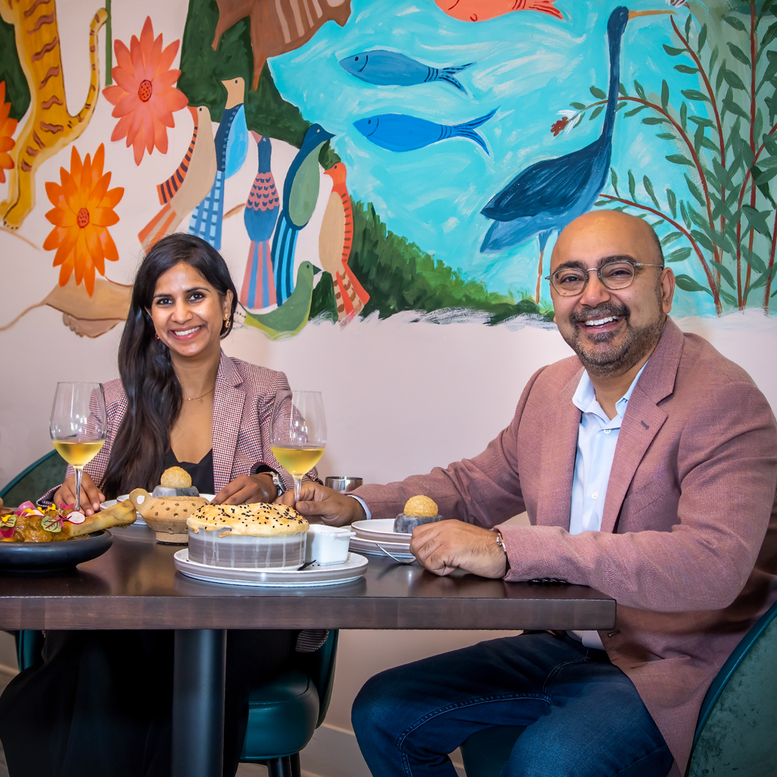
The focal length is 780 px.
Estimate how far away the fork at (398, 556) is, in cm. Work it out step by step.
Endpoints: (375, 544), (415, 557)
True size: about 7.1 cm
Apparent size = sqrt((415 - 375)^2 + (557 - 544)^2) = 42 px
Distance from the camera = focal length * true size / apparent size = 780 * 7.1 / 42 = 131.9 cm
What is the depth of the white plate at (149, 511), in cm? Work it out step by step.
Endpoints: (101, 503), (193, 513)
True size: about 19.7 cm
Apparent size = sqrt((193 - 101)^2 + (513 - 503)^2) = 93 px
Distance from the camera = focal length * true size / apparent size = 780 * 19.7 / 93 = 165.2 cm
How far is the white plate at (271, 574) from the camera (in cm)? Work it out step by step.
Endpoints: (175, 567), (365, 571)
True size: about 26.0 cm
Apparent size = sqrt((365 - 175)^2 + (571 - 567)^2) = 190 px
Distance from the camera = focal length * true size / apparent size = 780 * 26.0 / 190 = 106.7 cm
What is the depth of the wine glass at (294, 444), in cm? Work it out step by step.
Endpoints: (298, 391), (298, 499)
True size: about 18.9 cm
Apparent size = 499 - 391 = 108 px
Distance from the camera = focal length * true size / apparent size = 780 * 18.9 / 108 = 136.5 cm
